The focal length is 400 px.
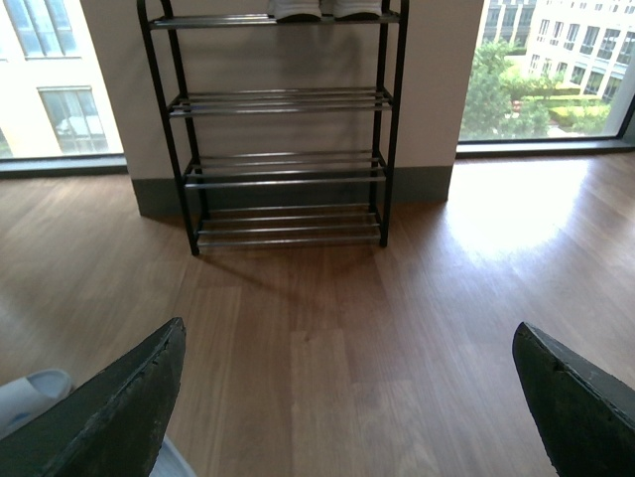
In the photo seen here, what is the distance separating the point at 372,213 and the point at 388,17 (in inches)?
21.73

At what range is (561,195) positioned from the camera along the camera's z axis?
1.263 metres

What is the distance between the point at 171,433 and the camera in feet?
1.967

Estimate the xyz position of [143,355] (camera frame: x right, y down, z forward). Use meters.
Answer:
(-0.036, 0.023, 0.080)

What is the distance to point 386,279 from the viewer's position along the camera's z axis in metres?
0.909

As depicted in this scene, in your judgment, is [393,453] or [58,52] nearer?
[393,453]

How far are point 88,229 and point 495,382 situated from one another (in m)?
1.087

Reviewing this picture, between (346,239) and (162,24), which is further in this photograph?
(346,239)

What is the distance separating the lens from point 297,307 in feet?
2.739

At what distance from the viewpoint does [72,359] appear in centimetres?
71.2

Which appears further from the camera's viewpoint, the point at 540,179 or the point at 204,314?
the point at 540,179

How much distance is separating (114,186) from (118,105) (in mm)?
403

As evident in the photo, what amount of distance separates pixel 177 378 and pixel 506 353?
0.757 metres

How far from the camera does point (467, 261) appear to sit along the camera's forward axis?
0.962 meters

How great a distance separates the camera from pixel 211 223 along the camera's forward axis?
1.146 metres

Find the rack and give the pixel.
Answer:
(283,169)

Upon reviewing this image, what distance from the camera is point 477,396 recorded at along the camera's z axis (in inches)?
25.65

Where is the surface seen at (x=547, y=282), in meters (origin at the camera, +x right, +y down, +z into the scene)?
(0.522, 0.090, 0.892)
